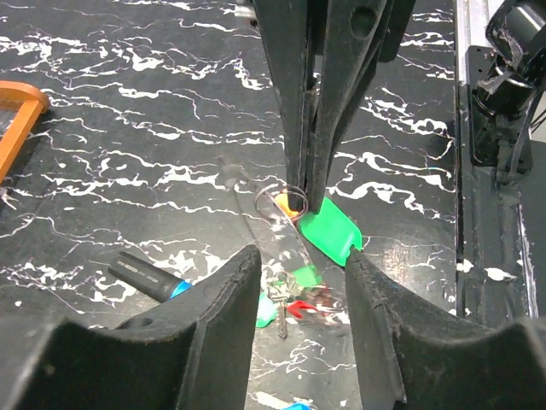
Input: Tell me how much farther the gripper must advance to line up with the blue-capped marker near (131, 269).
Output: 10 cm.
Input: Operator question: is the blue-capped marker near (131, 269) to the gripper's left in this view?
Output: Yep.
